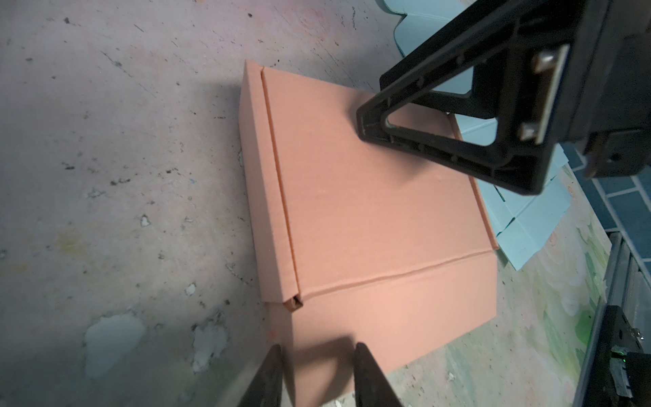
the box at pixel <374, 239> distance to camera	110mm.
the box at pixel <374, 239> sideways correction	Right: 29mm.
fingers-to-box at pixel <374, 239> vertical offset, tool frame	Up: 31mm.
